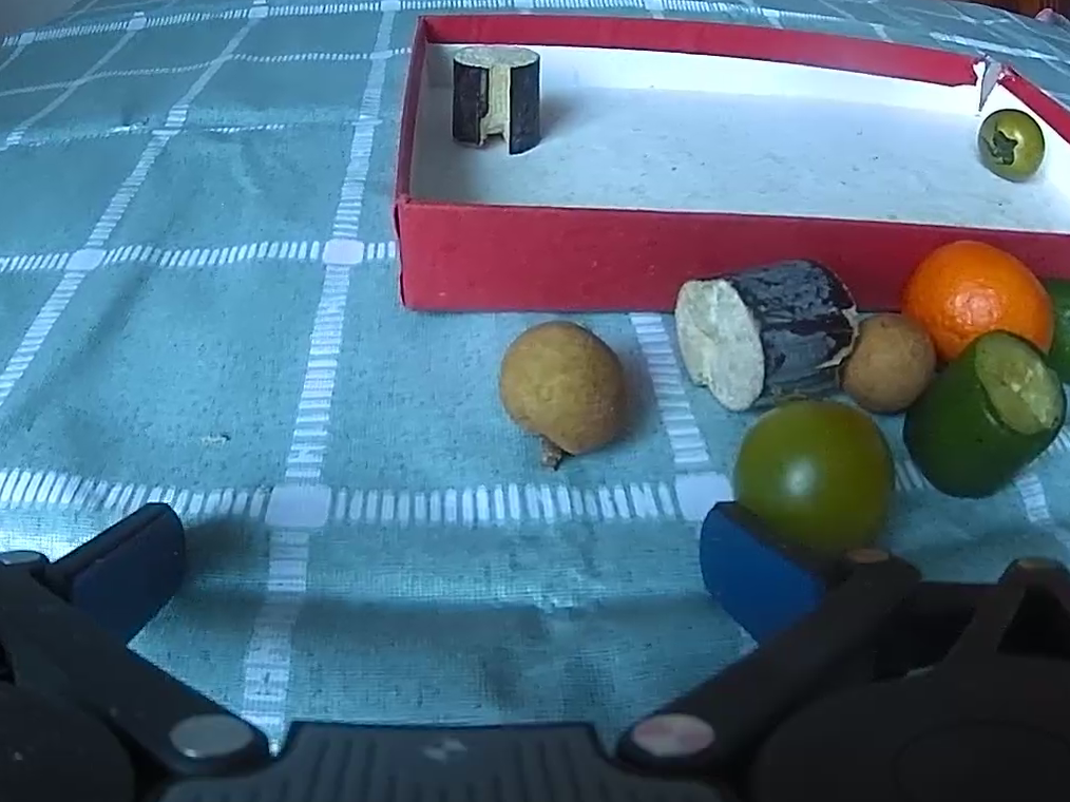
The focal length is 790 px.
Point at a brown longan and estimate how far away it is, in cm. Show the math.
Pixel: (565, 387)
Edges: (521, 333), (610, 444)
Size in the image = √((610 − 521)² + (444 − 333)²) = 142 px
Real size ≈ 3.1 cm
Distance from the camera = focal length × real size / size in the image = 790 × 3.1 / 142 = 17.2 cm
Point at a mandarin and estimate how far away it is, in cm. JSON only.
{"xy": [976, 298], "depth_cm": 16.3}
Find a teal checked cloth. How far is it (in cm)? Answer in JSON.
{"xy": [98, 243], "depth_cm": 25.3}
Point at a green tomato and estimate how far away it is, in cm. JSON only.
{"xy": [813, 472], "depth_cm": 13.1}
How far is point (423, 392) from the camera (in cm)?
19.2
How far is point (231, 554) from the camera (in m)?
0.150
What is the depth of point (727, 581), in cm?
12.3
